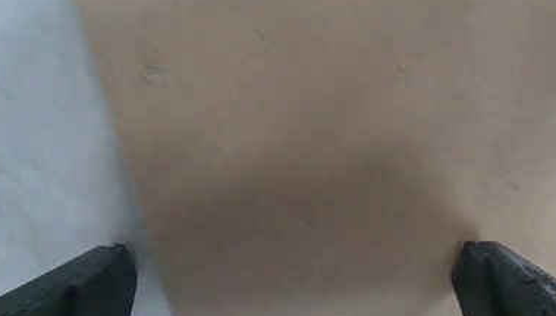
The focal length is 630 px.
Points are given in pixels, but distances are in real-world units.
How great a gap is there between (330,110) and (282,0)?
0.088ft

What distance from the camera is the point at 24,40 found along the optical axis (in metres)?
0.138

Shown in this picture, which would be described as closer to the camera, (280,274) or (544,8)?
(544,8)

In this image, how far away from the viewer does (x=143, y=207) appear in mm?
151

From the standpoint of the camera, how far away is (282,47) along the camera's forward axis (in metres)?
0.139

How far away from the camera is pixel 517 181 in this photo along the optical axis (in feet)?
0.490

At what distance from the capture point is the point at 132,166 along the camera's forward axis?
0.148 m

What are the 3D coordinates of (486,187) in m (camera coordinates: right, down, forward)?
(0.051, 0.007, 0.150)

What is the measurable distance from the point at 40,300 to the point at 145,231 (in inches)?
1.83

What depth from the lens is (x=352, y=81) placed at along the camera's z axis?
141mm

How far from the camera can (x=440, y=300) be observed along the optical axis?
0.160 m

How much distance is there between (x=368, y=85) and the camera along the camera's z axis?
142 millimetres

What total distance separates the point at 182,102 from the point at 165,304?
5.2 centimetres

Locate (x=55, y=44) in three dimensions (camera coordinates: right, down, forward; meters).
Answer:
(-0.047, -0.024, 0.139)

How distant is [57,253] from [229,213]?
0.138 feet

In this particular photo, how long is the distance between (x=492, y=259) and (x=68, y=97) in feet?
0.327

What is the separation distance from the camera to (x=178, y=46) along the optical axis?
0.456 ft

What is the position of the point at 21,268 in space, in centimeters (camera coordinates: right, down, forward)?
(-6.1, 2.6, 15.6)
